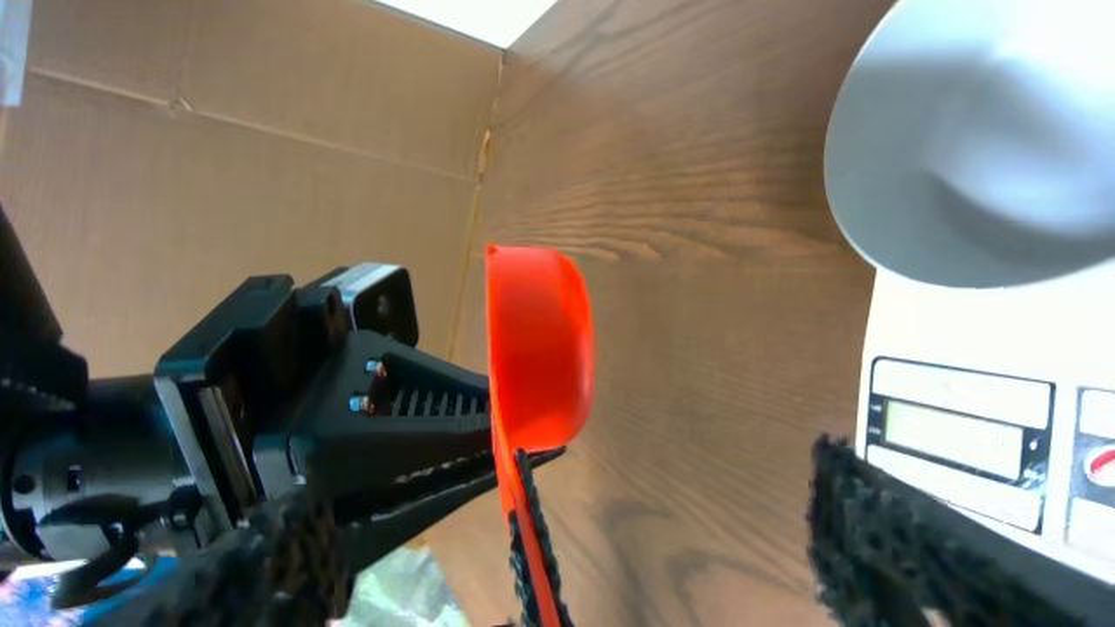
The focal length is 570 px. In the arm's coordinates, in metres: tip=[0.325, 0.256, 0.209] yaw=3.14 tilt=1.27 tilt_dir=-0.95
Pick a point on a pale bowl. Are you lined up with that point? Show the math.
Pale bowl: at (976, 157)
Spot straight below the gripper: (551, 518)
Gap right in the picture ≈ 0.019 m
Gap up in the picture ≈ 0.137 m
Picture right, in the arm's axes = (cos(yaw), sin(yaw)) = (cos(3.14), sin(3.14)) = (-1.000, 0.002)
Picture up, in the arm's axes = (-sin(yaw), cos(yaw)) = (-0.002, -1.000)
Move = gap right × picture right + gap up × picture up = 0.019 × (-1.000, 0.002) + 0.137 × (-0.002, -1.000) = (-0.019, -0.137) m
Target = tip + move = (0.325, 0.256) + (-0.019, -0.137) = (0.306, 0.119) m
Distance to move = √((-0.019)² + (-0.137)²) = 0.138 m
Lined up (within 0.02 m)? 0.138 ≥ 0.02, so no
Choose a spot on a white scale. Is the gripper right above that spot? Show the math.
White scale: at (959, 427)
Spot straight below the gripper: (551, 518)
Gap right in the picture ≈ -0.029 m, ignoring height (the point only appears right of the landing spot because of the viewpoint)
Gap up in the picture ≈ 0.047 m
Picture right, in the arm's axes = (cos(yaw), sin(yaw)) = (cos(3.14), sin(3.14)) = (-1.000, 0.002)
Picture up, in the arm's axes = (-sin(yaw), cos(yaw)) = (-0.002, -1.000)
Move = gap right × picture right + gap up × picture up = -0.029 × (-1.000, 0.002) + 0.047 × (-0.002, -1.000) = (0.029, -0.047) m
Target = tip + move = (0.325, 0.256) + (0.029, -0.047) = (0.354, 0.209) m
Distance to move = √(0.029² + (-0.047)²) = 0.055 m
Lined up (within 0.02 m)? 0.055 ≥ 0.02, so no
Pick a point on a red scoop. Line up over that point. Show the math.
Red scoop: at (542, 356)
Spot straight below the gripper: (551, 518)
Gap right in the picture ≈ -0.033 m
Gap up in the picture ≈ 0.044 m
Picture right, in the arm's axes = (cos(yaw), sin(yaw)) = (cos(3.14), sin(3.14)) = (-1.000, 0.002)
Picture up, in the arm's axes = (-sin(yaw), cos(yaw)) = (-0.002, -1.000)
Move = gap right × picture right + gap up × picture up = -0.033 × (-1.000, 0.002) + 0.044 × (-0.002, -1.000) = (0.033, -0.044) m
Target = tip + move = (0.325, 0.256) + (0.033, -0.044) = (0.358, 0.212) m
Distance to move = √(0.033² + (-0.044)²) = 0.055 m
Lined up before the move (within 0.02 m)? 0.055 ≥ 0.02, so no
